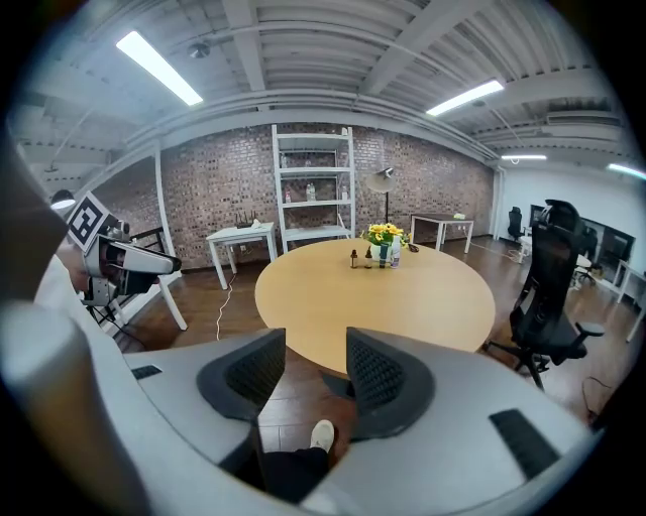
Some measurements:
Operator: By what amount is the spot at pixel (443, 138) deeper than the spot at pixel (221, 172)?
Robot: The additional distance from the camera to the spot at pixel (443, 138), beyond the spot at pixel (221, 172), is 0.37m.
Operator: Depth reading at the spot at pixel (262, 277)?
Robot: Along the camera's viewing axis, the spot at pixel (262, 277) is 0.64m out.
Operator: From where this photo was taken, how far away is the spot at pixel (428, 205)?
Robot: The camera is separated from the spot at pixel (428, 205) by 2.96m.
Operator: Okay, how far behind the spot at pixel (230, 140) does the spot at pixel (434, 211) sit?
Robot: The additional distance from the camera to the spot at pixel (434, 211), beyond the spot at pixel (230, 140), is 1.07m.
